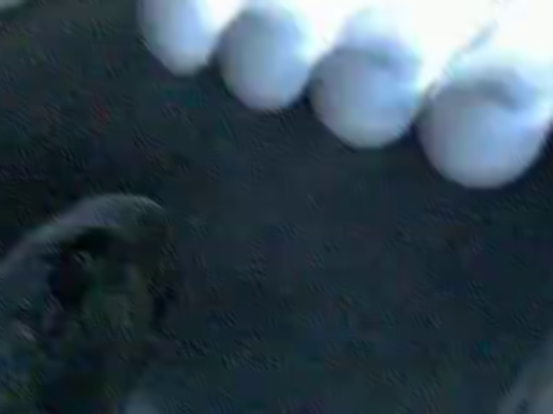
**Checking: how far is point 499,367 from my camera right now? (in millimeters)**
About 211mm

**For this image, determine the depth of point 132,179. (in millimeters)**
About 288mm

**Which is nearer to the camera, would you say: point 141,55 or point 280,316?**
Point 280,316

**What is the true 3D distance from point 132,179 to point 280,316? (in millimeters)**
About 91mm

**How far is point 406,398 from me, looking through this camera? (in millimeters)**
About 207mm

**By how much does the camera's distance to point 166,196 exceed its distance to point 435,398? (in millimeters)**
About 74mm

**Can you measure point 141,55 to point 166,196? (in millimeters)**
About 113mm

